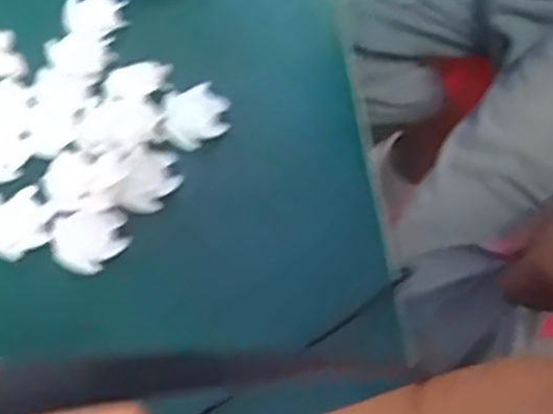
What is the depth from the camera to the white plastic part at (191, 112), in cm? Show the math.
Edges: (196, 85), (196, 149)
Real size across the line of sight ≈ 4.1 cm
Size in the image = 149 - 85 = 64 px
Focal length ≈ 780 px
Distance from the camera = focal length * real size / size in the image = 780 * 4.1 / 64 = 50.0 cm
